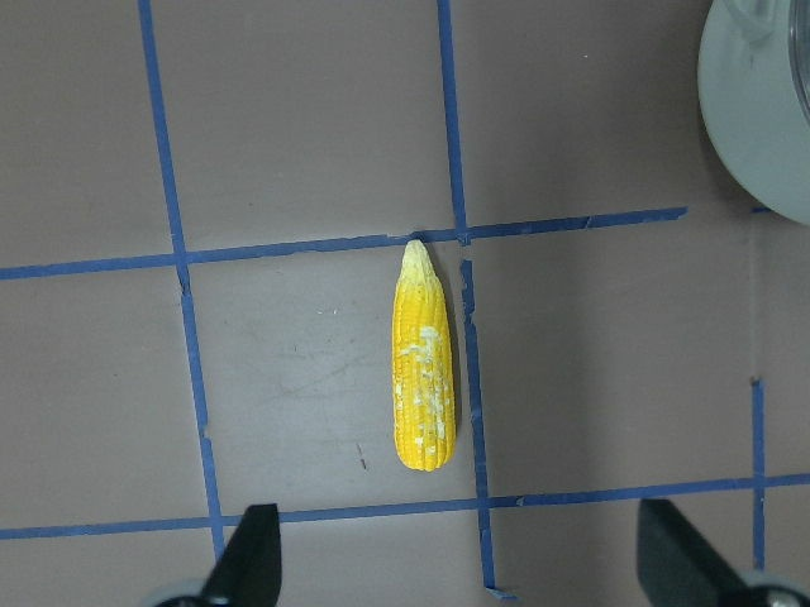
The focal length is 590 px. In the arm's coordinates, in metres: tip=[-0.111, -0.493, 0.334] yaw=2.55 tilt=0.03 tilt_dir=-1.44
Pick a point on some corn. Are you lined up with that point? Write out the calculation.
Corn: pixel (420, 331)
Spot straight below the gripper: (435, 347)
Error right in the picture ≈ -0.011 m
Error up in the picture ≈ 0.013 m
Picture right, in the arm's axes = (cos(yaw), sin(yaw)) = (cos(2.55), sin(2.55)) = (-0.830, 0.558)
Picture up, in the arm's axes = (-sin(yaw), cos(yaw)) = (-0.558, -0.830)
Move = error right × picture right + error up × picture up = -0.011 × (-0.830, 0.558) + 0.013 × (-0.558, -0.830) = (0.002, -0.017) m
Target = tip + move = (-0.111, -0.493) + (0.002, -0.017) = (-0.109, -0.510) m
Length of the move = √(0.002² + (-0.017)²) = 0.017 m
Lined up (within 0.02 m)? 0.017 < 0.02, so yes
